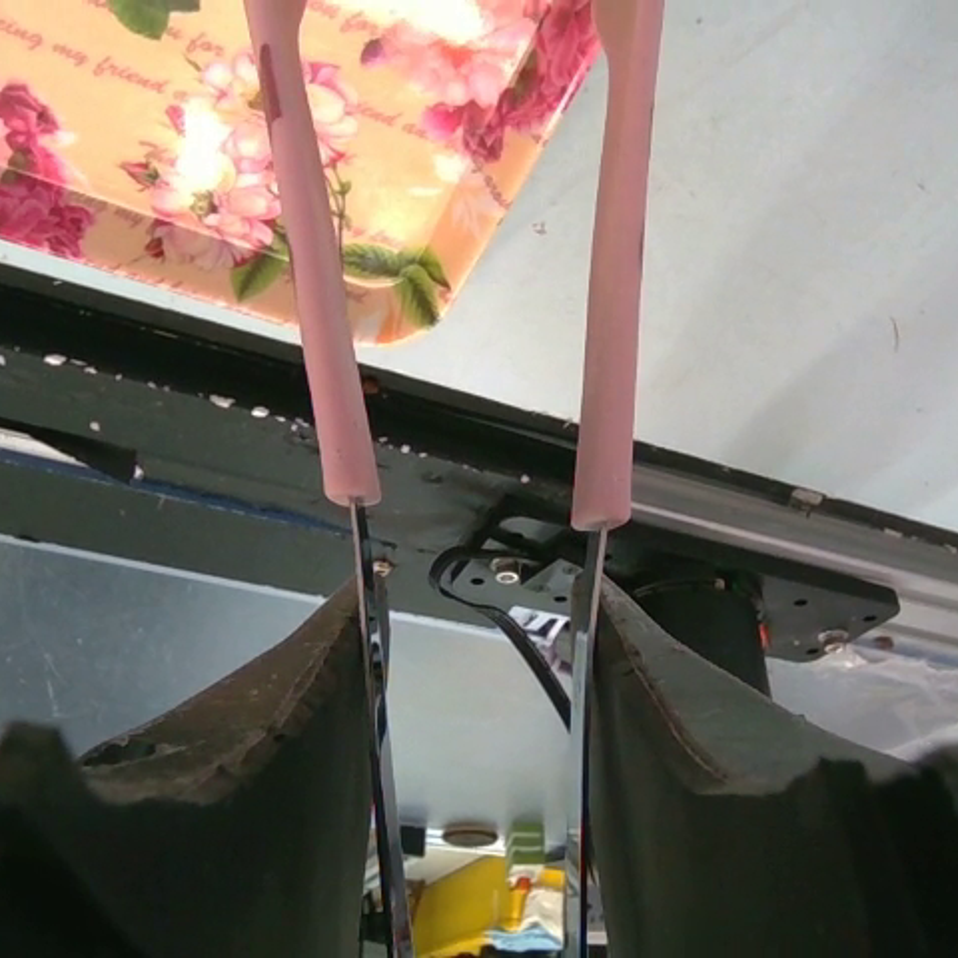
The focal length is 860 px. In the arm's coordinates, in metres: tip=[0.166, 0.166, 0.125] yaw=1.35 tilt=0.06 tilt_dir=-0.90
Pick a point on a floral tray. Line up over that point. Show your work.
Floral tray: at (46, 120)
Going straight down, the gripper lands at: (494, 213)
Error right in the image ≈ -0.109 m
Error up in the image ≈ 0.019 m
Image right, in the arm's axes = (cos(yaw), sin(yaw)) = (cos(1.35), sin(1.35)) = (0.219, 0.976)
Image up, in the arm's axes = (-sin(yaw), cos(yaw)) = (-0.976, 0.219)
Move = error right × image right + error up × image up = -0.109 × (0.219, 0.976) + 0.019 × (-0.976, 0.219) = (-0.042, -0.102) m
Goal = tip + move = (0.166, 0.166) + (-0.042, -0.102) = (0.124, 0.064) m
Length of the move = √((-0.042)² + (-0.102)²) = 0.110 m
Lined up before the move (within 0.02 m)? 0.110 ≥ 0.02, so no
